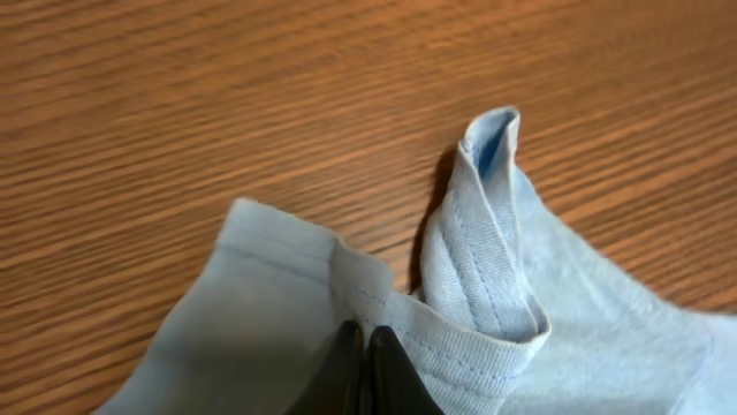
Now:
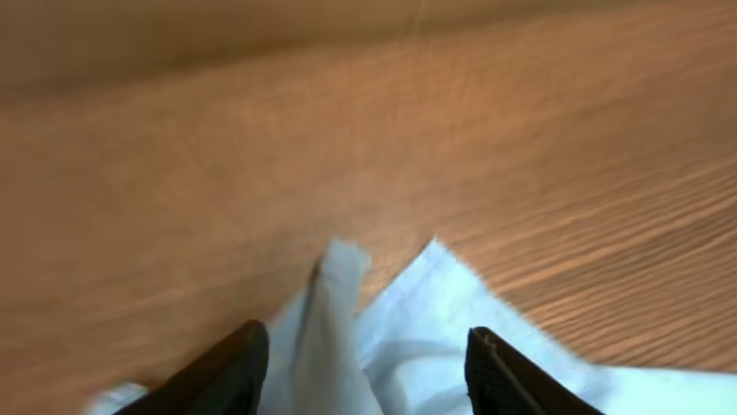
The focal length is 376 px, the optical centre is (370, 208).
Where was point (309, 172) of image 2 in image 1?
[240, 77]
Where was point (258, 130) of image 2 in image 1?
[166, 21]
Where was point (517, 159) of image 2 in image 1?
[541, 55]
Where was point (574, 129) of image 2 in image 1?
[616, 15]
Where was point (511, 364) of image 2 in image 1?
on the gripper
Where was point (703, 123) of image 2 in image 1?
out of view
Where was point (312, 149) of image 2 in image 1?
[246, 45]
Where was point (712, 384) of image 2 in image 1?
out of view
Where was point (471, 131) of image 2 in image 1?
[475, 19]
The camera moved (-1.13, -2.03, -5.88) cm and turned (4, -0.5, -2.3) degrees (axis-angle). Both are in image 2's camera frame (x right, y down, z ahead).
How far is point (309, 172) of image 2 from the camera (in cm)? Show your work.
Same point in image 1: (240, 77)
Lens distortion: small
Corrected for the turn = (240, 77) rotated by (-4, 0.5, 2.3) degrees = (251, 101)
Parallax in y = 101 - 172 = -71 px
Pixels from centre = 101 - 208 = -107 px
Depth = (focal length * move down - pixels from centre * move ahead) / parallax = (376 * (-2.03) - (-107) * (-5.88)) / (-71) = (-763.28 - 629.16) / (-71) = -1392.44 / (-71) = 19.6 cm
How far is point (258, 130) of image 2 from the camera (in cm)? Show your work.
Same point in image 1: (166, 21)
Lens distortion: small
Corrected for the turn = (166, 21) rotated by (-4, 0.5, 2.3) degrees = (183, 46)
Parallax in y = 46 - 130 = -84 px
Pixels from centre = 46 - 208 = -162 px
Depth = (focal length * move down - pixels from centre * move ahead) / parallax = (376 * (-2.03) - (-162) * (-5.88)) / (-84) = (-763.28 - 952.56) / (-84) = -1715.84 / (-84) = 20.4 cm
